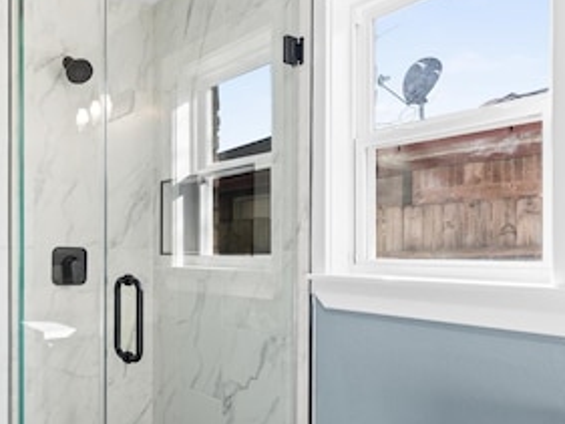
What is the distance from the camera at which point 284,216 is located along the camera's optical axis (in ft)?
6.51

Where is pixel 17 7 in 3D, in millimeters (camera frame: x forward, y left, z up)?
(1280, 671, 525)

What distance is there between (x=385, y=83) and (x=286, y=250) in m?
0.63

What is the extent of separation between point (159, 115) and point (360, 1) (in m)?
0.74

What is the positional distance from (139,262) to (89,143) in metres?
0.42

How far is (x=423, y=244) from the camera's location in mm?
1777

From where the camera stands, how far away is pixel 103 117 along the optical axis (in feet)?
5.15

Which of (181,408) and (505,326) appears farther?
(181,408)

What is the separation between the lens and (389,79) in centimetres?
189

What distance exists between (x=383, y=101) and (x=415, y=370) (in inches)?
33.1

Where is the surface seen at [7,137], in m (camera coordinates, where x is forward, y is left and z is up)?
(1.41, 0.78, 0.22)

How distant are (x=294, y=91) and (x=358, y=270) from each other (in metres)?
0.66

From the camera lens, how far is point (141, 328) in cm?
173

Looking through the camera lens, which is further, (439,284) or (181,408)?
(181,408)

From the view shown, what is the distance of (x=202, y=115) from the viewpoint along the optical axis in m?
1.87

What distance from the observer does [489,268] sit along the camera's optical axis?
1.62 metres

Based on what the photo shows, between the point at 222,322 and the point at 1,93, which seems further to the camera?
the point at 222,322

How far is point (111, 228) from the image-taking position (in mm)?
1567

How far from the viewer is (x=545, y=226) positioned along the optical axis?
5.04 feet

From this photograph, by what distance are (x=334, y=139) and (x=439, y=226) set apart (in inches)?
17.0

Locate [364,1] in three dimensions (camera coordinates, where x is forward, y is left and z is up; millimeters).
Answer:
(1914, -234, 674)
